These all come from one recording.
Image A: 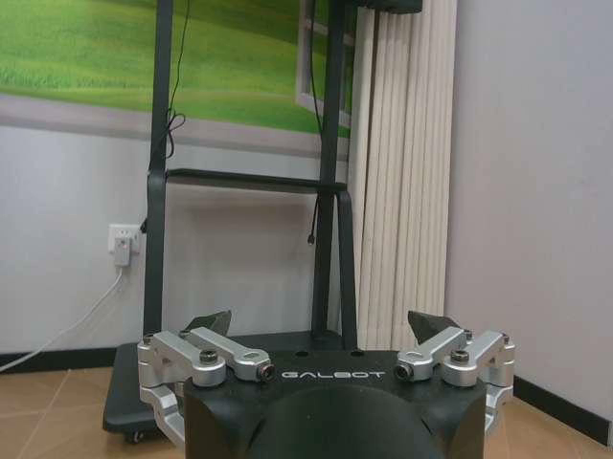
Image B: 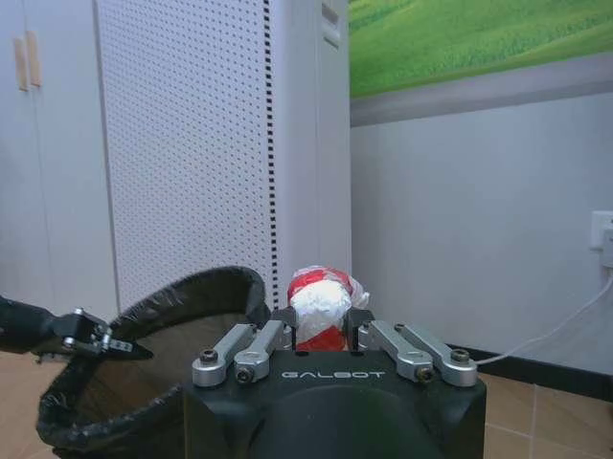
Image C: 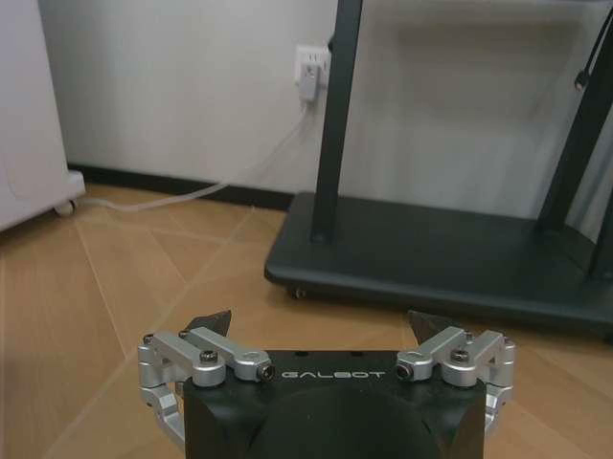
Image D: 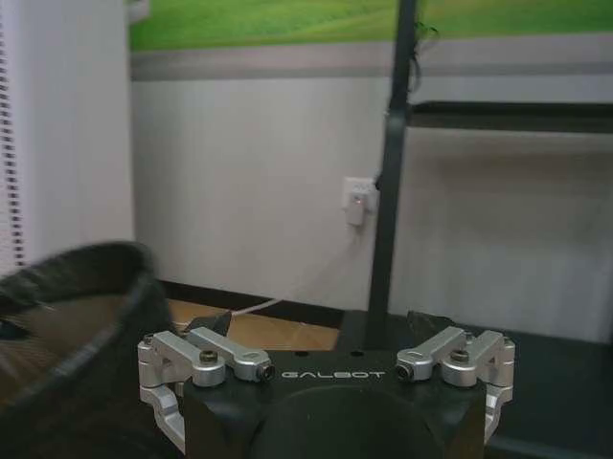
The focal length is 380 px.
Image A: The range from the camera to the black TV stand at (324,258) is 1227 millimeters.
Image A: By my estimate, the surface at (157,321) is 874 millimeters from the camera.
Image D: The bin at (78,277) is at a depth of 403 millimeters.
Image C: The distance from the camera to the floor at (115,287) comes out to 688 millimeters.
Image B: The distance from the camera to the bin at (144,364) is 451 millimeters.
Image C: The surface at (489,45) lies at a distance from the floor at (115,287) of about 937 millimeters.
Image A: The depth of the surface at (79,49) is 1046 millimeters.
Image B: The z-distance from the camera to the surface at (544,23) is 846 millimeters.
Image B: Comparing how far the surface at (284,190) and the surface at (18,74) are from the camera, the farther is the surface at (18,74).
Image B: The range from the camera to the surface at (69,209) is 1141 millimeters.
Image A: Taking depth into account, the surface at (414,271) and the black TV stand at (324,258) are 335 millimeters apart.
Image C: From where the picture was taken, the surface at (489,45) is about 836 millimeters away.
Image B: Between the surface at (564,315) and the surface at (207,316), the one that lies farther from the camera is the surface at (564,315).
